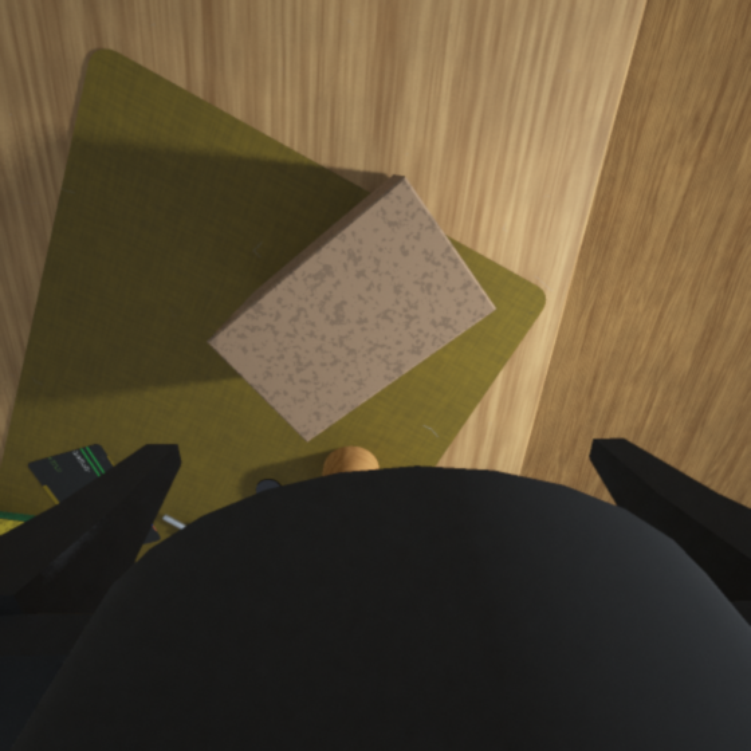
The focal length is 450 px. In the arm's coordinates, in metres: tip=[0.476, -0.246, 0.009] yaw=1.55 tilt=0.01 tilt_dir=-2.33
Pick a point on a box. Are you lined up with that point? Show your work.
Box: at (353, 311)
Going straight down, the gripper lands at: (379, 330)
Error right in the picture ≈ -0.009 m
Error up in the picture ≈ 0.008 m
Picture right, in the arm's axes = (cos(yaw), sin(yaw)) = (cos(1.55), sin(1.55)) = (0.021, 1.000)
Picture up, in the arm's axes = (-sin(yaw), cos(yaw)) = (-1.000, 0.021)
Move = error right * picture right + error up * picture up = -0.009 * (0.021, 1.000) + 0.008 * (-1.000, 0.021) = (-0.008, -0.009) m
Goal = tip + move = (0.476, -0.246) + (-0.008, -0.009) = (0.468, -0.255) m
Length of the move = sqrt((-0.008)^2 + (-0.009)^2) = 0.012 m
Lined up (within 0.02 m)? 0.012 < 0.02, so yes
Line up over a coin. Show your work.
Coin: at (266, 484)
Going straight down, the gripper lands at: (379, 330)
Error right in the picture ≈ -0.074 m
Error up in the picture ≈ -0.137 m
Picture right, in the arm's axes = (cos(yaw), sin(yaw)) = (cos(1.55), sin(1.55)) = (0.021, 1.000)
Picture up, in the arm's axes = (-sin(yaw), cos(yaw)) = (-1.000, 0.021)
Move = error right * picture right + error up * picture up = -0.074 * (0.021, 1.000) + (-0.137) * (-1.000, 0.021) = (0.135, -0.077) m
Goal = tip + move = (0.476, -0.246) + (0.135, -0.077) = (0.611, -0.323) m
Length of the move = sqrt(0.135^2 + (-0.077)^2) = 0.155 m
Lined up already (within 0.02 m)? 0.155 >= 0.02, so no
